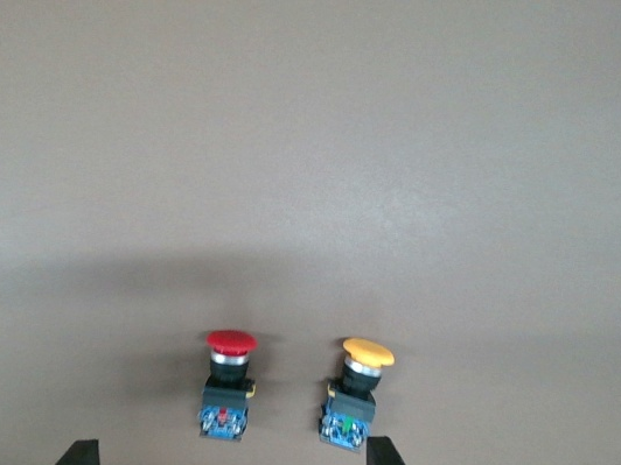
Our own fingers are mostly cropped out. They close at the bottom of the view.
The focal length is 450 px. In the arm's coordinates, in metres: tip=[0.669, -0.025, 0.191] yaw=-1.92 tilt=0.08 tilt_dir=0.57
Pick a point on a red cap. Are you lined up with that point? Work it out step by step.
Red cap: at (228, 343)
Spot straight below the gripper: (262, 340)
Offset right in the picture ~ -0.024 m
Offset up in the picture ~ 0.003 m
Picture right, in the arm's axes = (cos(yaw), sin(yaw)) = (cos(-1.92), sin(-1.92)) = (-0.342, -0.940)
Picture up, in the arm's axes = (-sin(yaw), cos(yaw)) = (0.940, -0.342)
Move = offset right * picture right + offset up * picture up = -0.024 * (-0.342, -0.940) + 0.003 * (0.940, -0.342) = (0.011, 0.022) m
Target = tip + move = (0.669, -0.025) + (0.011, 0.022) = (0.680, -0.003) m
Length of the move = sqrt(0.011**2 + 0.022**2) = 0.025 m
Lined up (within 0.02 m)? 0.025 >= 0.02, so no
